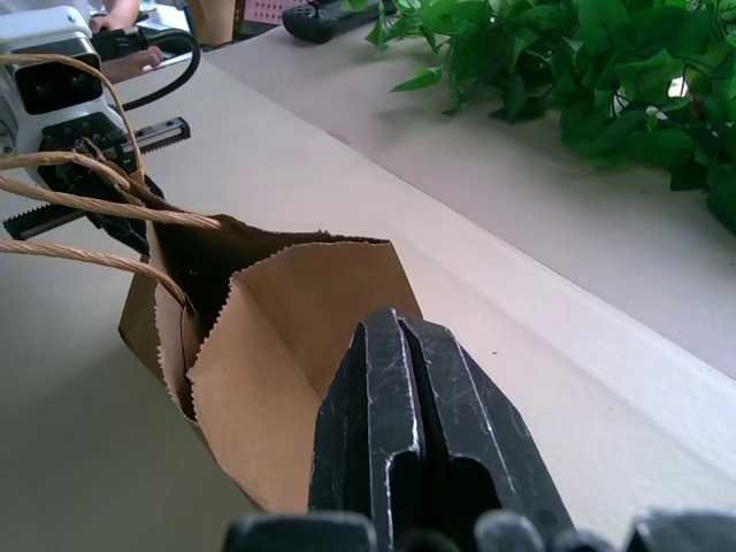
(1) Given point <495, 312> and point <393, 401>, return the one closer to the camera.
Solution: point <393, 401>
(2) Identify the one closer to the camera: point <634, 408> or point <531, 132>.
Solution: point <634, 408>
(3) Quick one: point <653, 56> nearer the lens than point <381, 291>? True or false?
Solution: False.
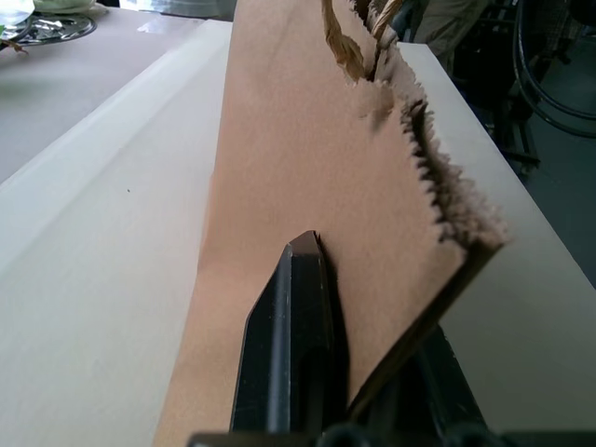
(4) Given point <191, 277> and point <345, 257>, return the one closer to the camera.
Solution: point <345, 257>
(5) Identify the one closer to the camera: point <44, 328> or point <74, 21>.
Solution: point <44, 328>
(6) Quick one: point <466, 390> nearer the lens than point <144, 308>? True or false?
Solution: True.
